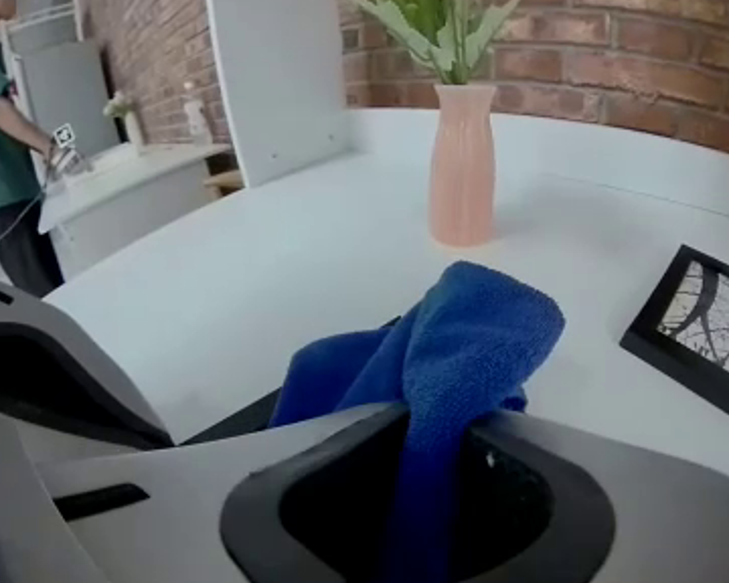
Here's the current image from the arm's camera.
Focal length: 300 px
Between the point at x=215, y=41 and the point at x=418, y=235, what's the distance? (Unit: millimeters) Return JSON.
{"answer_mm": 369}

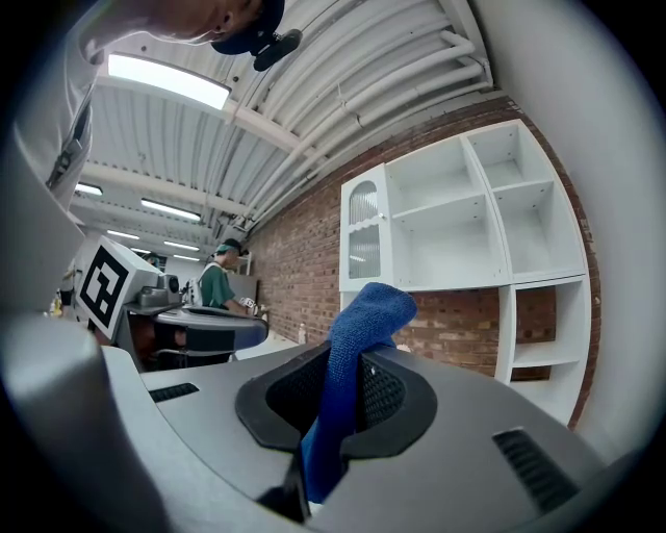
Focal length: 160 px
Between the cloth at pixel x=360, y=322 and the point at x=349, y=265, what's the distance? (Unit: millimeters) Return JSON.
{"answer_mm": 666}

